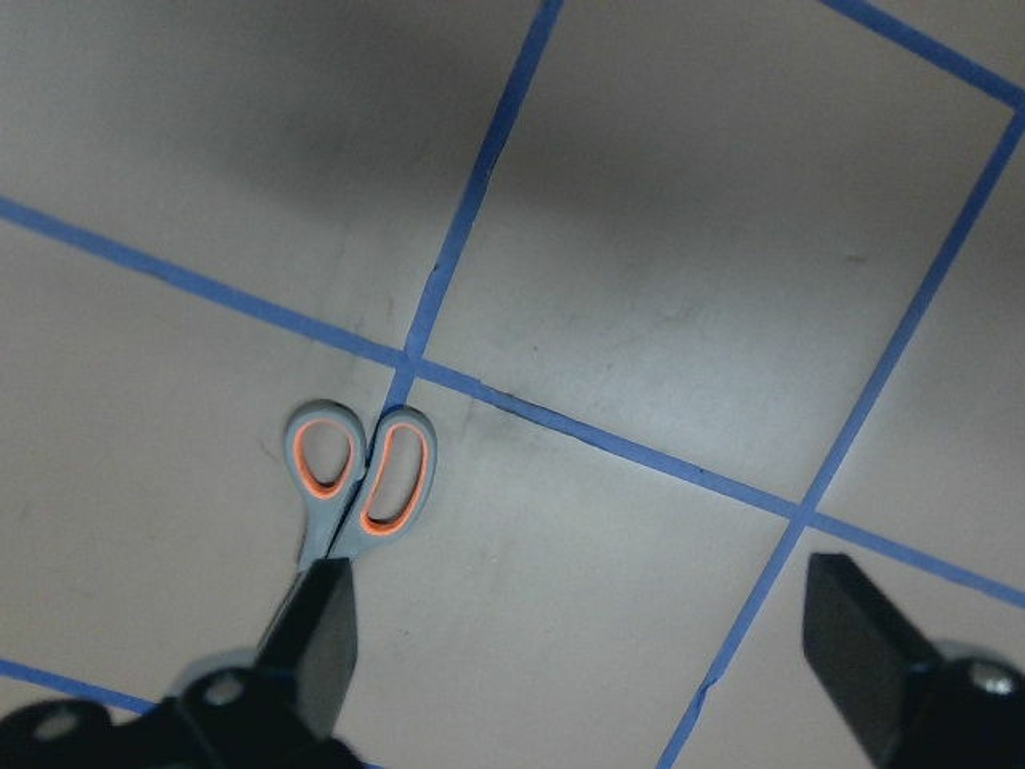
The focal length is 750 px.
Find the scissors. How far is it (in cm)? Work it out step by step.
Location: (343, 527)
Edge pixels: (298, 487), (432, 472)
Apparent size = sqrt((432 - 298)**2 + (487 - 472)**2) = 135 px
True size ~ 7.3 cm
Distance = focal length * true size / apparent size = 750 * 7.3 / 135 = 40.6 cm
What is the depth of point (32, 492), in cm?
41.1
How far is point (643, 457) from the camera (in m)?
0.420
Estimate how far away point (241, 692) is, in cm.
9.7
